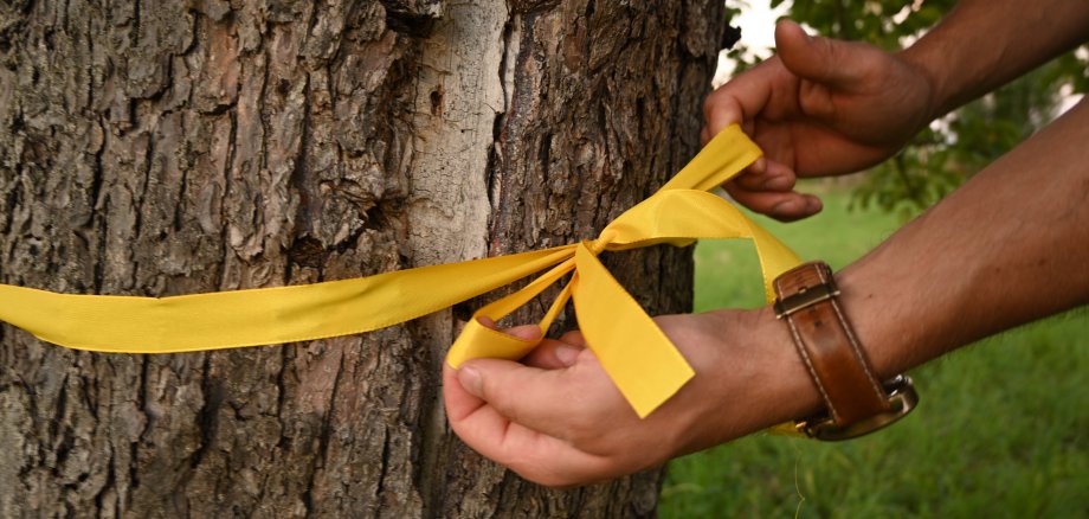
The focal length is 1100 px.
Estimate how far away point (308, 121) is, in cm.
41.8
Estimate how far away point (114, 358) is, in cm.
43.4
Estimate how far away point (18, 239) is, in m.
0.43
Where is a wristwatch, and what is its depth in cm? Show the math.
Pixel: (836, 359)
Endpoints: (791, 269), (871, 430)
Size in the image = √((871 − 791)² + (430 − 269)²) = 180 px
True size ≈ 6.3 cm
Distance from the camera = focal length × true size / size in the image = 1100 × 6.3 / 180 = 38.5 cm
